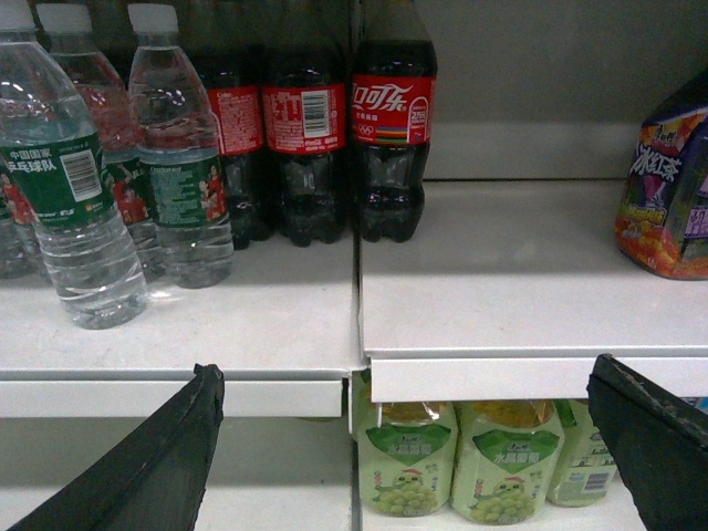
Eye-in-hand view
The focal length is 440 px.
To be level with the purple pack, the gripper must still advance 286 mm.
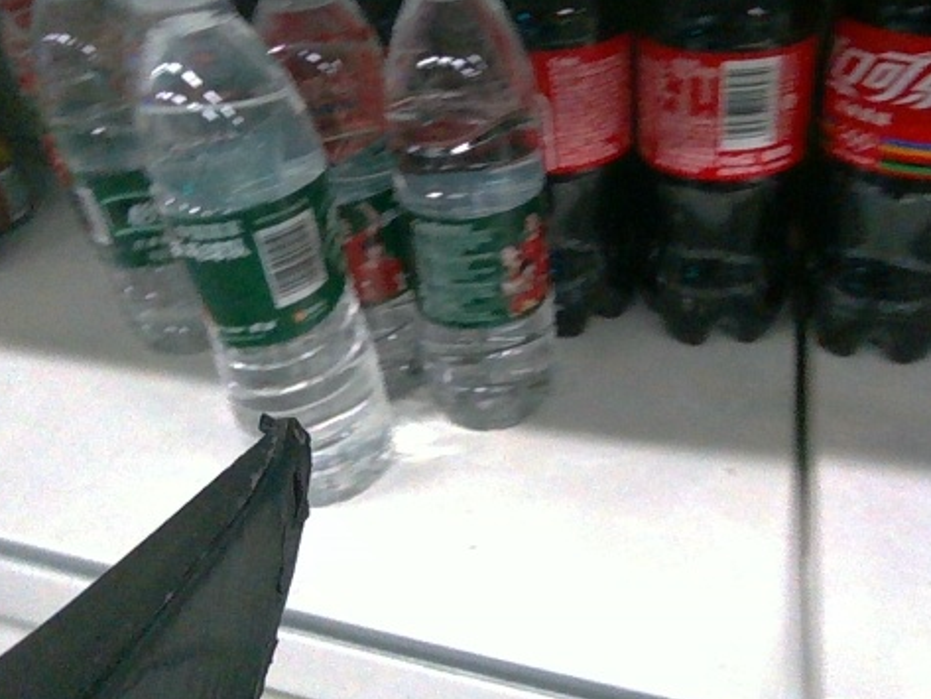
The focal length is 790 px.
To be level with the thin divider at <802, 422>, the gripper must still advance 206 mm.
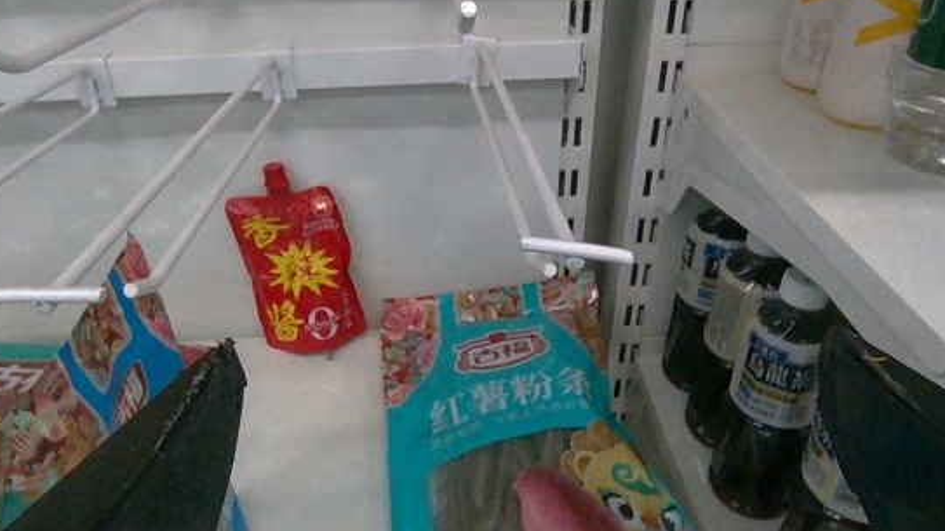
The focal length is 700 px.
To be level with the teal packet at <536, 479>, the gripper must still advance 229 mm.
